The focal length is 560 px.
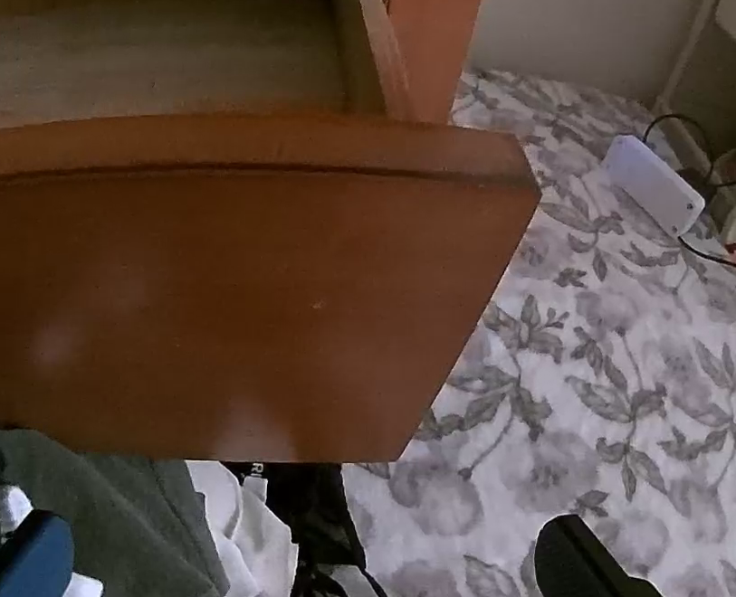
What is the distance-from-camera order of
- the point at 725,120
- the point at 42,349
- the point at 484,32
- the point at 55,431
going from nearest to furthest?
the point at 42,349 < the point at 55,431 < the point at 484,32 < the point at 725,120

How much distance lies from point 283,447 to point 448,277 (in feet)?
0.328

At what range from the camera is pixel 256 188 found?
0.316ft

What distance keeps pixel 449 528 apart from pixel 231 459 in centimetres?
17.4

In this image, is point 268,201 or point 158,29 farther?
point 158,29

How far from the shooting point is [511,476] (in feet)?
1.111

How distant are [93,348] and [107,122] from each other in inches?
2.56

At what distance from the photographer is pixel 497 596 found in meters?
0.291

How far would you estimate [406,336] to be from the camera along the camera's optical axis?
13.7 centimetres

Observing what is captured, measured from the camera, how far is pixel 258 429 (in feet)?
0.576

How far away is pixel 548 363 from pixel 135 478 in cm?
29.8

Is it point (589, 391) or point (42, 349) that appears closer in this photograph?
point (42, 349)

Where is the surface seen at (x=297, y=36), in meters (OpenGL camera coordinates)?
(-0.038, 0.158, -0.305)

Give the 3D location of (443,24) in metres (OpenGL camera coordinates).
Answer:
(0.041, 0.139, -0.257)

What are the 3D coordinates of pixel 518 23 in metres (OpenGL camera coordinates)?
(0.191, 0.337, -0.606)

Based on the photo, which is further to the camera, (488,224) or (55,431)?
(55,431)

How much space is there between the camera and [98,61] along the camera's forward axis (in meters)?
0.272

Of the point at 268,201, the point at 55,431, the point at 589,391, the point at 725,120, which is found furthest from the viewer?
the point at 725,120

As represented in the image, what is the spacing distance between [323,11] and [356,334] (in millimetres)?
280

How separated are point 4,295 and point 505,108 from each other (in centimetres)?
57.3

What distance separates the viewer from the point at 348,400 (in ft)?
0.531

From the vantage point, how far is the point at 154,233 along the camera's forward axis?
10.2 cm

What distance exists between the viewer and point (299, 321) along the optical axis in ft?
0.424
